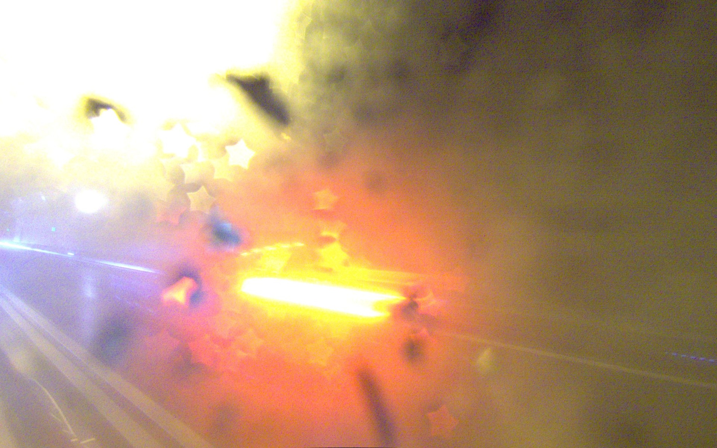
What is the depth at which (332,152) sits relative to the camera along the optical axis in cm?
875

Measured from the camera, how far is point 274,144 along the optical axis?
396 inches

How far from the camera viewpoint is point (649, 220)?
496 cm

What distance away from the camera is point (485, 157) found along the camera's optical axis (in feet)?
21.1

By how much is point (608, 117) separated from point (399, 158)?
3.51 metres

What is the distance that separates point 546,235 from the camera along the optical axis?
577 centimetres

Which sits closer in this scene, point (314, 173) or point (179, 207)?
point (314, 173)

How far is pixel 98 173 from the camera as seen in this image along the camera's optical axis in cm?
1946

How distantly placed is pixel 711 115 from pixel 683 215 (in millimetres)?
1229

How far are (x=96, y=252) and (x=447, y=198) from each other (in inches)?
840

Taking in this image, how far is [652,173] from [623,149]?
48 cm

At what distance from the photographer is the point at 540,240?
19.1ft

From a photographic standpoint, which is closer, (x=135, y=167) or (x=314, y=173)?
(x=314, y=173)

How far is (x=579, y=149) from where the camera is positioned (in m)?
5.47

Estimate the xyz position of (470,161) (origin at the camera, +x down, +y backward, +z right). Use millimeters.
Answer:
(-1062, -6607, 2086)

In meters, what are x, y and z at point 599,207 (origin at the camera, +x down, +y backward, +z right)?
(-0.21, -5.36, 3.54)

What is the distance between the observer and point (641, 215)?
197 inches

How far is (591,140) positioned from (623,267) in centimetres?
178

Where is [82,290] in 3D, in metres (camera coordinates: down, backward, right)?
(1.59, -9.04, -6.56)

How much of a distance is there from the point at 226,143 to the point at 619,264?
1031 cm

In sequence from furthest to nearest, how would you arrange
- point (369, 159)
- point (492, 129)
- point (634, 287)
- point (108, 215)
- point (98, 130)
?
point (108, 215), point (98, 130), point (369, 159), point (492, 129), point (634, 287)

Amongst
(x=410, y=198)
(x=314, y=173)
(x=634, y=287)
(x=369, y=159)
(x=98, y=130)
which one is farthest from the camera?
(x=98, y=130)

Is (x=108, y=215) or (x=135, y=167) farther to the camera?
(x=108, y=215)
